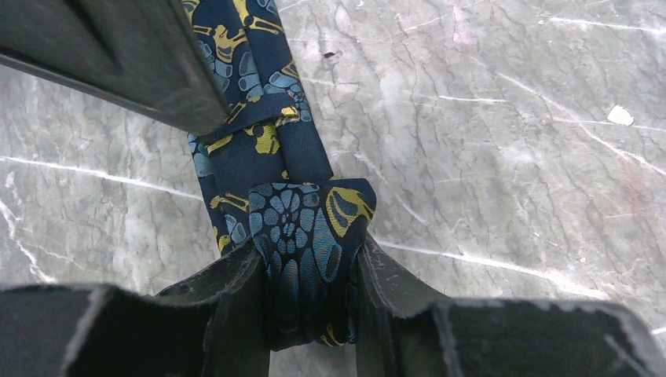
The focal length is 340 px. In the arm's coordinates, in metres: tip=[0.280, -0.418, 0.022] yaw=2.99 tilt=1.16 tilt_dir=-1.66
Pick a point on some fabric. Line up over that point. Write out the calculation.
Fabric: pixel (262, 153)
Where the gripper would land: (318, 230)
Gap right in the picture ≈ -0.026 m
Gap up in the picture ≈ 0.037 m
Picture right, in the arm's axes = (cos(yaw), sin(yaw)) = (cos(2.99), sin(2.99)) = (-0.989, 0.151)
Picture up, in the arm's axes = (-sin(yaw), cos(yaw)) = (-0.151, -0.989)
Move = gap right · picture right + gap up · picture up = -0.026 · (-0.989, 0.151) + 0.037 · (-0.151, -0.989) = (0.020, -0.041) m
New position = tip + move = (0.280, -0.418) + (0.020, -0.041) = (0.300, -0.459) m
Length of the move = √(0.020² + (-0.041)²) = 0.046 m
Lined up to begin with (within 0.02 m)? 0.046 ≥ 0.02, so no
